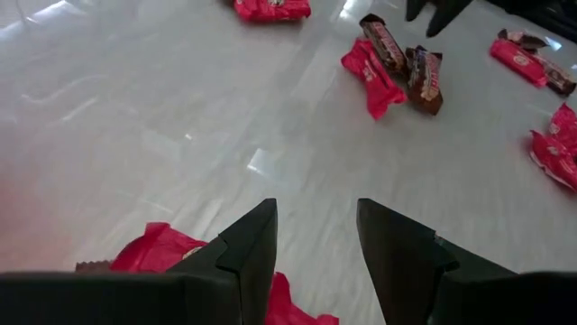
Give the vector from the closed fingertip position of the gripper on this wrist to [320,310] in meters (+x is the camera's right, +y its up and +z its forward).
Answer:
(0.007, -0.065, 0.060)

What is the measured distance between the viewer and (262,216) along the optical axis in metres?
0.089

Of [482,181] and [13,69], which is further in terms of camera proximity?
[482,181]

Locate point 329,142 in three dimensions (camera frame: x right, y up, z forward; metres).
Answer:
(0.032, 0.020, 0.243)

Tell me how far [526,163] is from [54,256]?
0.404m

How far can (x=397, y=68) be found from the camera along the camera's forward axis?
0.312 metres

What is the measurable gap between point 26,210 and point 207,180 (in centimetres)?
9.6

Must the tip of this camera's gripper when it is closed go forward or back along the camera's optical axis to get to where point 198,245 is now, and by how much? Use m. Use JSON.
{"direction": "forward", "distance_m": 0.052}

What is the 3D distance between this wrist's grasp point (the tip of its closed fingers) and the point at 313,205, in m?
0.097

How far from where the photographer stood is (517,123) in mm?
344

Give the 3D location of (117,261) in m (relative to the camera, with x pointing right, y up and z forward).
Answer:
(-0.084, -0.046, 0.140)

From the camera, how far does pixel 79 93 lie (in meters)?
0.201

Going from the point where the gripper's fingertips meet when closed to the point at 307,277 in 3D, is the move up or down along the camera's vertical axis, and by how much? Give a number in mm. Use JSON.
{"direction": "down", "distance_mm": 49}

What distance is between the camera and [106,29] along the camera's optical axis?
24.0 cm

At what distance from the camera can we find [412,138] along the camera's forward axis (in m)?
0.276

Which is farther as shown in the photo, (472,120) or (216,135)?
(472,120)

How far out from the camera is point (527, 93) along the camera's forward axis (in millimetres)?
393

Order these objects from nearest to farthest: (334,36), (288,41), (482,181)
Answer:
(482,181), (288,41), (334,36)

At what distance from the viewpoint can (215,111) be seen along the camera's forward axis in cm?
22.7

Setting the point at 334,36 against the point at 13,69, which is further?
the point at 334,36

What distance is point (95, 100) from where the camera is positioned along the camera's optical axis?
202 millimetres

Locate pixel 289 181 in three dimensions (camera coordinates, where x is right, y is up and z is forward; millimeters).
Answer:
(-1, -11, 211)

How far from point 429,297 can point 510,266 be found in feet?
0.733

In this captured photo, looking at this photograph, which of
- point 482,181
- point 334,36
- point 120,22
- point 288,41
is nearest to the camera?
point 120,22

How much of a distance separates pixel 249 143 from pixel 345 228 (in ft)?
0.306

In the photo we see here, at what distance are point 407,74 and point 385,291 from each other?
0.295 meters

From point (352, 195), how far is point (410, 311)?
0.152m
